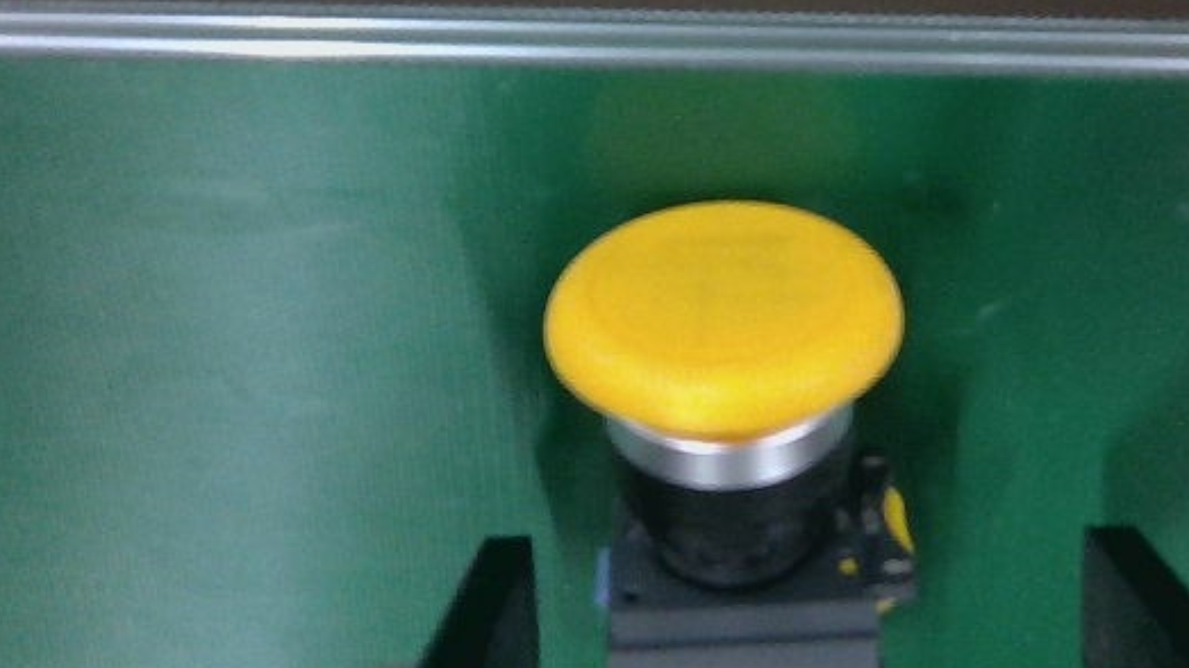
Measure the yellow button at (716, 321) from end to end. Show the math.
Actual span ≈ 4.3 cm
Endpoints: (546, 321), (901, 321)
Span in the image = 901 − 546 = 355 px
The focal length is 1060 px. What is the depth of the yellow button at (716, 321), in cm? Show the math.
Depth = focal length × actual span / span in the image = 1060 × 4.3 / 355 = 12.8 cm
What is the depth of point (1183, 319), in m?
0.14
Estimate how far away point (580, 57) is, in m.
0.13
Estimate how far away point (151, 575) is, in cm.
15.4
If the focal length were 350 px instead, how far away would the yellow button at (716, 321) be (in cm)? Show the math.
Depth = focal length × actual span / span in the image = 350 × 4.3 / 355 = 4.2 cm
